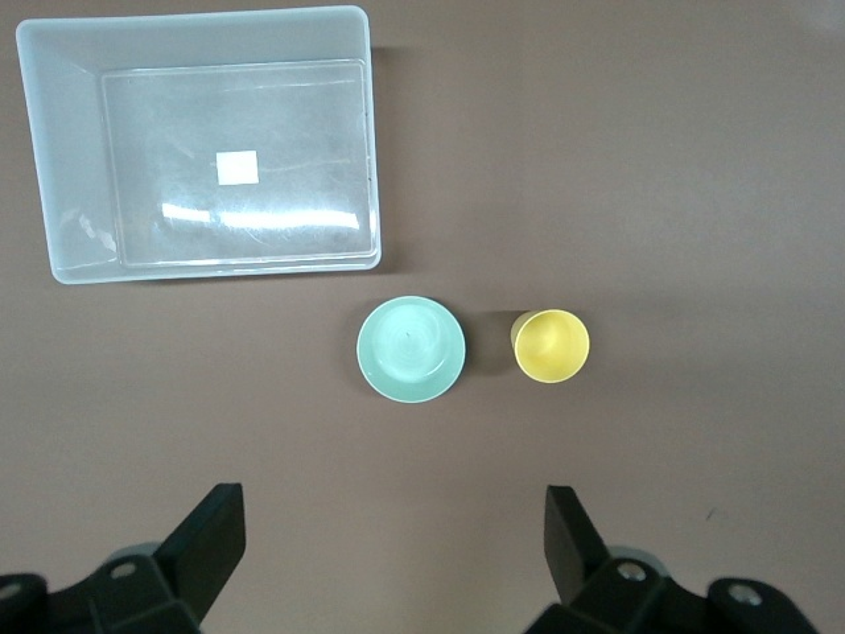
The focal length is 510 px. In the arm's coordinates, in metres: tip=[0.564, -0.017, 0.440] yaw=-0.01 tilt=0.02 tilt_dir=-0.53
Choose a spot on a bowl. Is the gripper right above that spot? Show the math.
Bowl: pixel (411, 349)
Spot straight below the gripper: (413, 339)
Error right in the image ≈ -0.002 m
Error up in the image ≈ -0.012 m
Image right, in the arm's axes = (cos(yaw), sin(yaw)) = (cos(-0.01), sin(-0.01)) = (1.000, -0.010)
Image up, in the arm's axes = (-sin(yaw), cos(yaw)) = (0.010, 1.000)
Move = error right · image right + error up · image up = -0.002 · (1.000, -0.010) + (-0.012) · (0.010, 1.000) = (-0.002, -0.012) m
Goal = tip + move = (0.564, -0.017) + (-0.002, -0.012) = (0.562, -0.029) m
Distance to move = √((-0.002)² + (-0.012)²) = 0.012 m
Lined up (within 0.02 m)? 0.012 < 0.02, so yes
